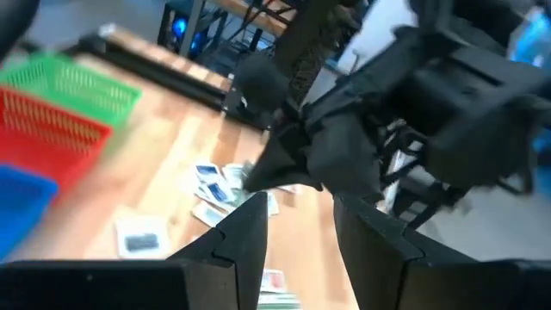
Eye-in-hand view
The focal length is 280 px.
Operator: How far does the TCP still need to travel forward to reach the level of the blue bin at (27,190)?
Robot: About 16 cm, forward only.
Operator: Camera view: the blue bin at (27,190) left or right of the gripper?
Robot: Looks like left.
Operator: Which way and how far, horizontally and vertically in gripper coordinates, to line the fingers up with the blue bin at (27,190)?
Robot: Move 27 cm left and 7 cm down.
